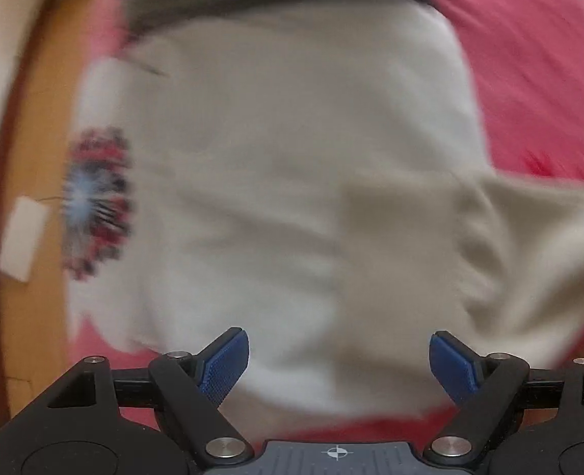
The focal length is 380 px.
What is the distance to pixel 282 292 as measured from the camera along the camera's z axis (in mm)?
229

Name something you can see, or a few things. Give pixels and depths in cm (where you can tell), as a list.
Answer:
- dark band [276, 1]
- pink bedspread [531, 65]: 27.8 cm
- darker beige stretch [516, 238]: 23.3 cm

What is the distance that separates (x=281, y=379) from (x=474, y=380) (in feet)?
0.490

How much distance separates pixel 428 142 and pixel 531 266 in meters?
0.116

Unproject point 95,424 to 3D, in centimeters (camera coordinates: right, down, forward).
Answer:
(-4.2, 3.8, 6.5)

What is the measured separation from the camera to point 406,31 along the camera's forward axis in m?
0.233

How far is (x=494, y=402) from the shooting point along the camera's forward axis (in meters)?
0.072

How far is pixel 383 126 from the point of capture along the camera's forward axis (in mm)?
225

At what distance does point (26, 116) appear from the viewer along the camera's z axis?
1.126 meters

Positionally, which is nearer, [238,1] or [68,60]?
[238,1]

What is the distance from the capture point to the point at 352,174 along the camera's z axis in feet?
0.738

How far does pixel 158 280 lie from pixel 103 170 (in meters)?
0.104

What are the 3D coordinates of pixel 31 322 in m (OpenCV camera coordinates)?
(-0.876, 0.267, 1.029)

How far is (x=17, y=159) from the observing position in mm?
1106

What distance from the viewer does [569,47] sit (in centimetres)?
27.8

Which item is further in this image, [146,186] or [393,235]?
[146,186]

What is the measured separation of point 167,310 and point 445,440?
0.706 ft

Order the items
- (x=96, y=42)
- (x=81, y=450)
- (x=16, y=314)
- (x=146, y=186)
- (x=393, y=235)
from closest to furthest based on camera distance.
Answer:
(x=81, y=450) → (x=393, y=235) → (x=146, y=186) → (x=96, y=42) → (x=16, y=314)
